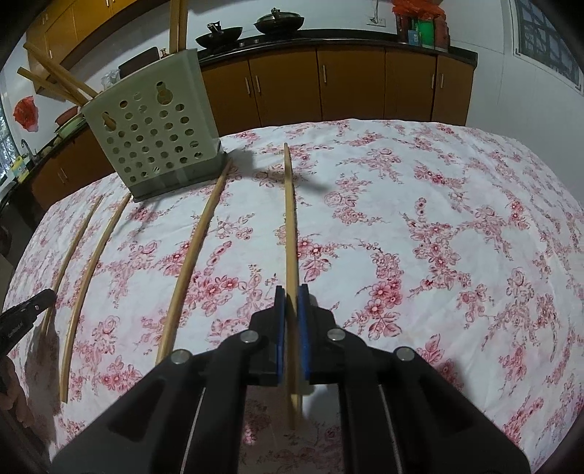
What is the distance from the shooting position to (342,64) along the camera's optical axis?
38.30 inches

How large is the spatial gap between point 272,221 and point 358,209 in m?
0.071

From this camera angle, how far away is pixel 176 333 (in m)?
0.124

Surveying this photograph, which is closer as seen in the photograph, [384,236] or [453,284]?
[453,284]

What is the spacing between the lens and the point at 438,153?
23.2 centimetres

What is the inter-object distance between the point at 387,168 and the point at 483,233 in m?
0.120

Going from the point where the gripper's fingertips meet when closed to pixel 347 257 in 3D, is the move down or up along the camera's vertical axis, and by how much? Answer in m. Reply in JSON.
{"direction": "up", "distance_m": 0.023}

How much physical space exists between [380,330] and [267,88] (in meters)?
1.345

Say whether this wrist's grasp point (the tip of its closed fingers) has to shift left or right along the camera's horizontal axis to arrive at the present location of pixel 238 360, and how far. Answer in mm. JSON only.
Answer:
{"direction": "left", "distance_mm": 18}

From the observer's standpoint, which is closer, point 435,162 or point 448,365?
point 448,365

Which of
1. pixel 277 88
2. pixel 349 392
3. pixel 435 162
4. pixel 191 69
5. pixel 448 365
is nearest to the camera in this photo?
pixel 349 392

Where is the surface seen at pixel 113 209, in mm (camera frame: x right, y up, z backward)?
(-243, 39, -235)

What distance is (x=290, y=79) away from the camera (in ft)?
3.436

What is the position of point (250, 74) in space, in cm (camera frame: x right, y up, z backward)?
(-22.3, 91.9, -100.3)

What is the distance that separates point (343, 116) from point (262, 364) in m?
1.470

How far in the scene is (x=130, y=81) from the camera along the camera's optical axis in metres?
0.126

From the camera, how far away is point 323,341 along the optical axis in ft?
0.247

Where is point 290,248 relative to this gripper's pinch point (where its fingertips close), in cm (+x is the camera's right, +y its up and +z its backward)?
(-0.1, 2.9, -2.8)

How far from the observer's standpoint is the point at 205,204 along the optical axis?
0.206 metres

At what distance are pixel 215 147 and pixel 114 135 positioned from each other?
12.0 centimetres

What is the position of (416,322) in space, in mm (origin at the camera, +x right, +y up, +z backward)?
(74, -50, -111)

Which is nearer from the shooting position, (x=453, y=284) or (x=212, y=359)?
(x=212, y=359)

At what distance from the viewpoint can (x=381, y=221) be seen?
0.546ft

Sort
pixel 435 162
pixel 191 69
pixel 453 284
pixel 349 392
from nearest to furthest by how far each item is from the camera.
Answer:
pixel 349 392 < pixel 453 284 < pixel 191 69 < pixel 435 162

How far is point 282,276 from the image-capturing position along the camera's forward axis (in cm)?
14.4

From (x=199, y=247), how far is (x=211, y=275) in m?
0.032

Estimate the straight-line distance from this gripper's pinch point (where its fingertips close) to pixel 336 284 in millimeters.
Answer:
30
